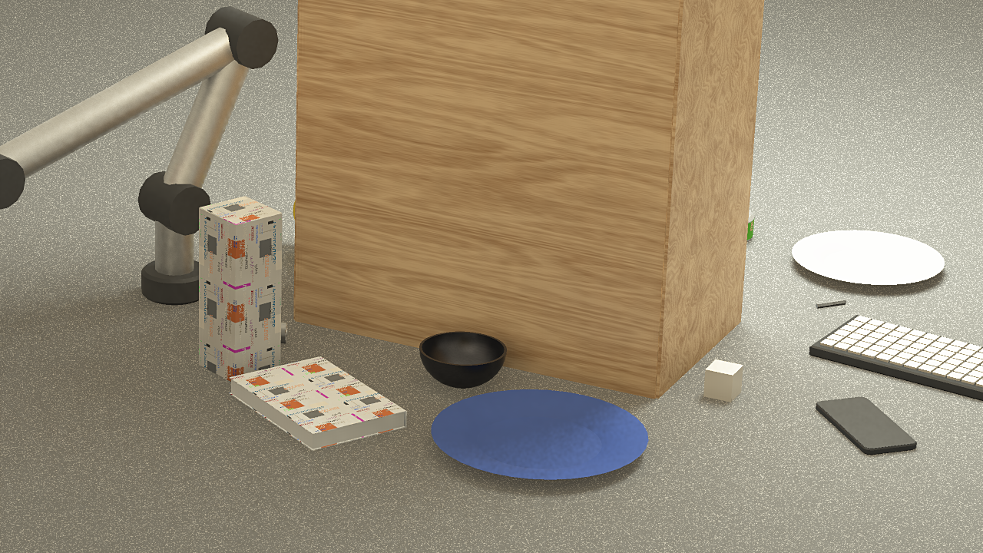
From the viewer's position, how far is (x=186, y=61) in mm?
3675

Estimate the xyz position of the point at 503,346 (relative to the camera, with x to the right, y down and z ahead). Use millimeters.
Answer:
(14, 83, 3559)

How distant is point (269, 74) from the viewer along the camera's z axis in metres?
4.664

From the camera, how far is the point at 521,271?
3556mm

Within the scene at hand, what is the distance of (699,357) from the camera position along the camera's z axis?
11.960 ft

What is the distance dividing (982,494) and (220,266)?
0.924 m

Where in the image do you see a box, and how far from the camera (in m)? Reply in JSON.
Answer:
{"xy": [239, 286], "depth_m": 3.487}

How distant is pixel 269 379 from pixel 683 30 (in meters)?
0.636

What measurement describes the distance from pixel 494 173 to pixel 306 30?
0.949 ft

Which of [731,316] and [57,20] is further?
[57,20]

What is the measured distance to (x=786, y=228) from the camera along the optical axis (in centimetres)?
409.8

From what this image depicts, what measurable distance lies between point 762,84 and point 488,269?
125.1 centimetres

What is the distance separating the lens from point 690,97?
3437 mm

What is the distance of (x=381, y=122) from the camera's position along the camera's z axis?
3.573m

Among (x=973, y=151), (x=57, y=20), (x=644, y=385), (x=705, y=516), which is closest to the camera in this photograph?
(x=705, y=516)

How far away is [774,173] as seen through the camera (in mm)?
4310

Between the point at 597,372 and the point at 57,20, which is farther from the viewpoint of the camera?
the point at 57,20

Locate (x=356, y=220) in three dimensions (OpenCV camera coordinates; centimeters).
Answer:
(-16.5, -6.8, 363.2)
